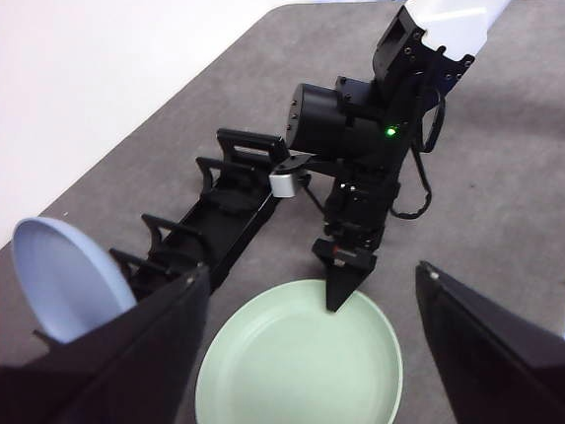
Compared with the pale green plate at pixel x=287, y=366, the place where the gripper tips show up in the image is higher.
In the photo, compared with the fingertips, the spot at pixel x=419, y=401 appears lower.
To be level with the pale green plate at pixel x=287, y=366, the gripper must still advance 9.6 in.
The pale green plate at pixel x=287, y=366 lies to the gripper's left.
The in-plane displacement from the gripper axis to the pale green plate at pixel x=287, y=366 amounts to 1.0 in left and 10.0 in down.
